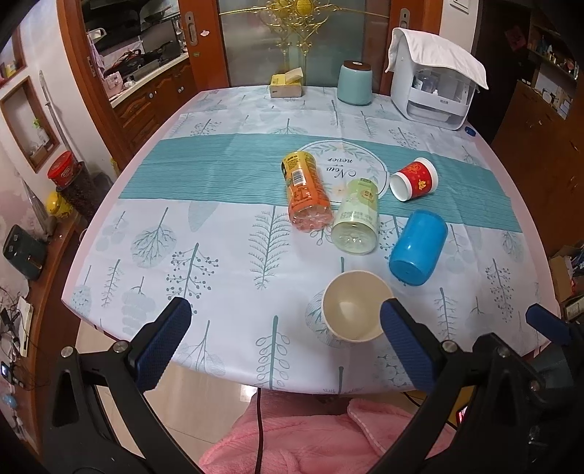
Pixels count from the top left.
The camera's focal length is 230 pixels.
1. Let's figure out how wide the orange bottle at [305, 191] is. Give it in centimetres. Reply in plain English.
The true width of the orange bottle at [305, 191] is 5.7 cm.
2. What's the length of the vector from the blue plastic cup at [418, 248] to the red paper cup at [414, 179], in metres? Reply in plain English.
The blue plastic cup at [418, 248] and the red paper cup at [414, 179] sit about 0.151 m from each other.
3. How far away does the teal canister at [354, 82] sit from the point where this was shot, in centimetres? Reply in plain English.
The depth of the teal canister at [354, 82] is 57.0 cm.
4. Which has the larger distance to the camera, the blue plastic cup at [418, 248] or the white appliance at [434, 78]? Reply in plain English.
Between the blue plastic cup at [418, 248] and the white appliance at [434, 78], the one lying at greater depth is the white appliance.
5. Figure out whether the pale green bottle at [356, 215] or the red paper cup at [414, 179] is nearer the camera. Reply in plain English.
The red paper cup at [414, 179] and the pale green bottle at [356, 215] differ in depth, and the closer of them is the pale green bottle.
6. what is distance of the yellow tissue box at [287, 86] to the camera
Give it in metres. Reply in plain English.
In camera coordinates, the yellow tissue box at [287, 86] has a depth of 0.637 m.
